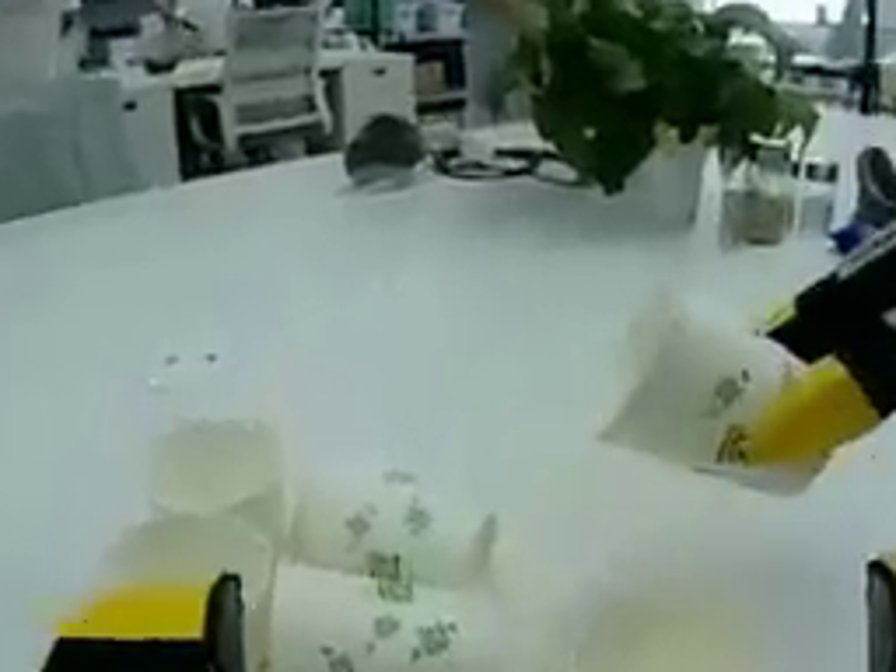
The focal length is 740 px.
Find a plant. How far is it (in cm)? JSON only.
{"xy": [624, 64], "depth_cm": 80.2}
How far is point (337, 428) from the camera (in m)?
0.480
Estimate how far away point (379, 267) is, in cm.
76.9
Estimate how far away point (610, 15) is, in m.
0.890
